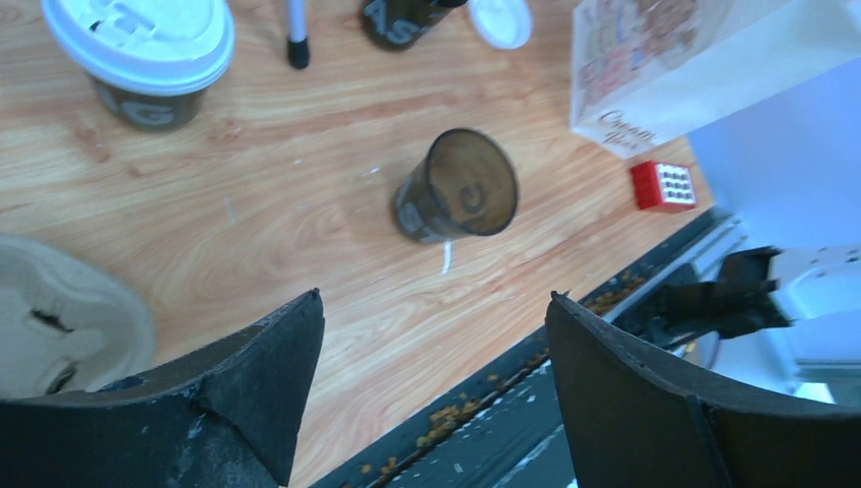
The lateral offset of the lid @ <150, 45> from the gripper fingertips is fifteen centimetres left.
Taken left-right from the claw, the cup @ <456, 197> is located two centimetres right.
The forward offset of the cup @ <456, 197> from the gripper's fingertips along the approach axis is twenty-two centimetres.
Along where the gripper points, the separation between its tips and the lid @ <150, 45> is fifteen centimetres.
